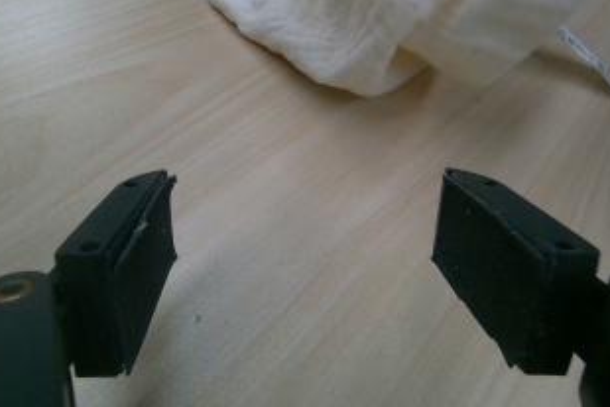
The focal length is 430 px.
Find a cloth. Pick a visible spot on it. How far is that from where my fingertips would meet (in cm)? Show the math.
Where the fingertips would meet: at (302, 195), depth ≈ 11.2 cm
Cloth: at (378, 14), depth ≈ 16.0 cm
Forward = object depth - fingertip depth = 16.0 - 11.2 = 4.8 cm
Right of the fingertips ≈ 3.3 cm
Down from the fingertips ≈ -6.5 cm
Straight-line distance = √(forward² + right² + down²) = √(4.8² + 3.3² + (-6.5)²) = 8.7 cm
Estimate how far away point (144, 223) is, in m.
0.078
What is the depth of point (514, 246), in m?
0.071
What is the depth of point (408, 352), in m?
0.130
